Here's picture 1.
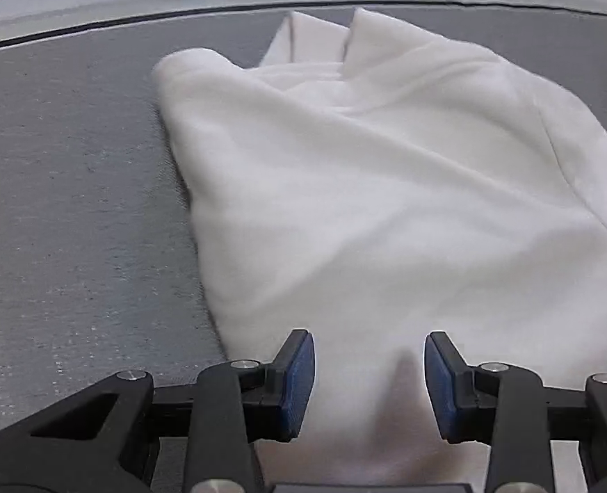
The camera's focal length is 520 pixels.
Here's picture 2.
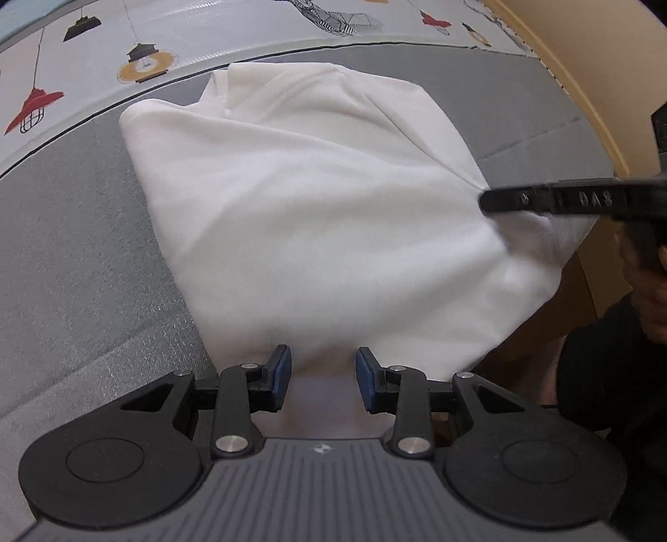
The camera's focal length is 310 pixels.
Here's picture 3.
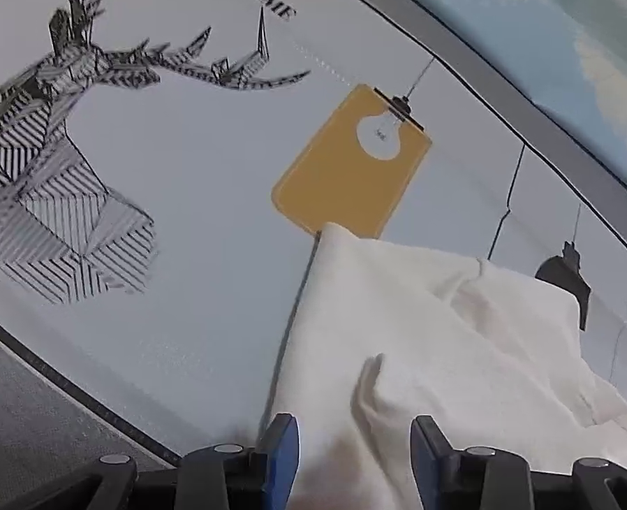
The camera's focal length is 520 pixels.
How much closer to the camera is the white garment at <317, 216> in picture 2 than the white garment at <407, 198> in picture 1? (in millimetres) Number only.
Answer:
59
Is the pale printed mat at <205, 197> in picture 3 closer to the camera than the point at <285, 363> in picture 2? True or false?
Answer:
False.
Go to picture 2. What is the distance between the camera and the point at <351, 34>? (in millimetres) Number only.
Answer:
308
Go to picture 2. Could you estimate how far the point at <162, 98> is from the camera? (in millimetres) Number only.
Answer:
216
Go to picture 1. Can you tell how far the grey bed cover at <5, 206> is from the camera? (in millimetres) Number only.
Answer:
223
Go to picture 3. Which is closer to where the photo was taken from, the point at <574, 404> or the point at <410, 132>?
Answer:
point at <574, 404>
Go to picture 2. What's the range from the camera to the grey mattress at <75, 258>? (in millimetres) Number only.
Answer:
171
